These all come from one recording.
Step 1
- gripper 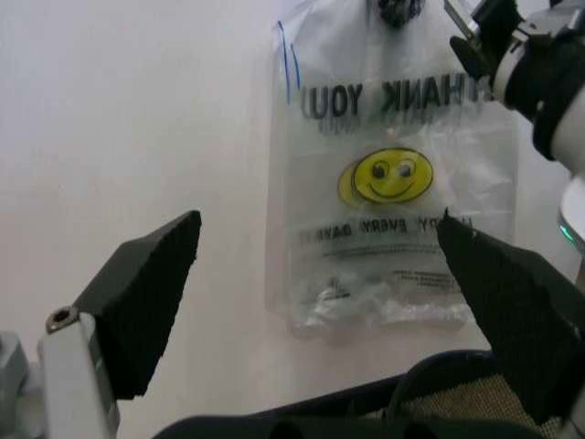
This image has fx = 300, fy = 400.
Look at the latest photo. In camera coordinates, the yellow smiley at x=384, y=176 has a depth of 16.7 in.
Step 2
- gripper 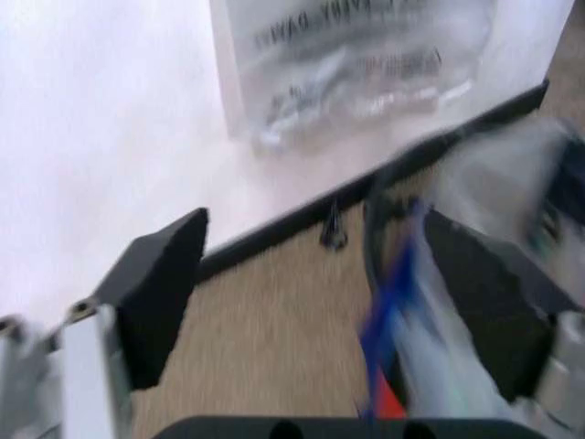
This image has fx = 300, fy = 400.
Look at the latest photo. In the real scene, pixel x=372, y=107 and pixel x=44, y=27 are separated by 15.5 in, point to point.
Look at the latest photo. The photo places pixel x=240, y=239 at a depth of 21.9 in.
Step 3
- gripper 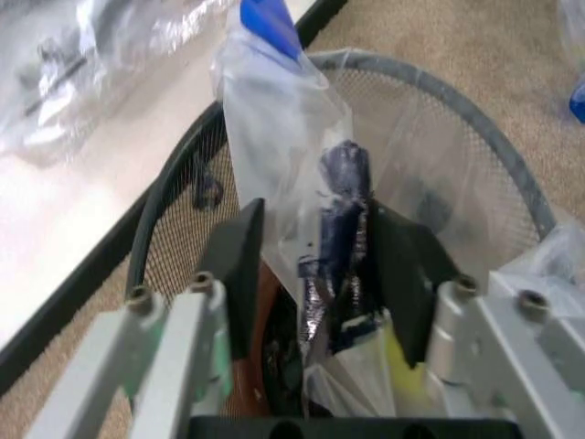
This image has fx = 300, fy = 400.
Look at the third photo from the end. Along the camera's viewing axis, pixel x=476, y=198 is 16.2 in out.
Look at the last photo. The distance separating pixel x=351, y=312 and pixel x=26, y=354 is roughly 19.9 in.
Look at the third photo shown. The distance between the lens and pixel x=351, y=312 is 5.2 in.
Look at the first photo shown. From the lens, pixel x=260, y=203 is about 17.2 in away.
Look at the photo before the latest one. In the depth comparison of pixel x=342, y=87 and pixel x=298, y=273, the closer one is pixel x=342, y=87.
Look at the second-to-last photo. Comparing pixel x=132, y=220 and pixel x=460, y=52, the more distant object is pixel x=132, y=220.
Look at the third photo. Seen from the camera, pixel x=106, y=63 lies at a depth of 11.1 in.
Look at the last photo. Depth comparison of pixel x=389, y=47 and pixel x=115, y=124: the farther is pixel x=389, y=47.
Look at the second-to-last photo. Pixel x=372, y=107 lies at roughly 16.7 in from the camera.
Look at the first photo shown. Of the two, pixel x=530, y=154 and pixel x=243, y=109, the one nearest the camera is pixel x=243, y=109.
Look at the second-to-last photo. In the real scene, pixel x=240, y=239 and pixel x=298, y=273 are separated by 4.7 in, point to point.
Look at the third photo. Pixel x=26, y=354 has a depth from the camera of 16.4 in.
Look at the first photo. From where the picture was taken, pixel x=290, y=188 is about 15.1 in away.
